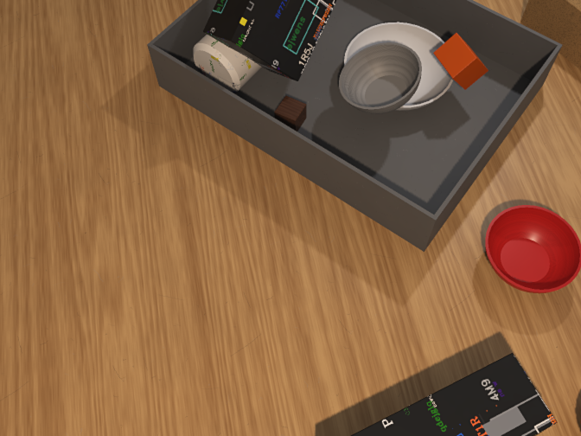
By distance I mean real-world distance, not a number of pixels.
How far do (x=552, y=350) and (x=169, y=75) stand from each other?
545mm

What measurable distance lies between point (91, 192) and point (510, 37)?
54.9 cm

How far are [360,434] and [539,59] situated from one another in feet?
1.718

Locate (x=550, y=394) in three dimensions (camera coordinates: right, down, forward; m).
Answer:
(0.264, 0.180, 0.660)

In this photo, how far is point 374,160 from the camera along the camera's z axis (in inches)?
31.31

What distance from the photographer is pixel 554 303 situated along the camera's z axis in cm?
70.7

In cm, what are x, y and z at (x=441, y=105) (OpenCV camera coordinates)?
(19.3, -14.4, 83.4)

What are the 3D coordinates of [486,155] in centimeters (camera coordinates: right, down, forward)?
(22.2, -7.1, 73.9)

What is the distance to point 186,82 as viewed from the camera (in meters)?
0.801

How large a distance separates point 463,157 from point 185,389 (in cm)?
42.0

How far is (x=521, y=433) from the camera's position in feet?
1.881

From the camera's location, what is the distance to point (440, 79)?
0.835 m

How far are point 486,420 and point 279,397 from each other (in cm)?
20.4

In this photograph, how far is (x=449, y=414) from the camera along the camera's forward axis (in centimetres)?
58.3

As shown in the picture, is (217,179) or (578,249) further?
(217,179)

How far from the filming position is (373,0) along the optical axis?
3.031 ft

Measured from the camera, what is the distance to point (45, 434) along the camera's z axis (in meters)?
0.652

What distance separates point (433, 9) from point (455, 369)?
18.74 inches

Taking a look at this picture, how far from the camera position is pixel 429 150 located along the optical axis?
2.629ft
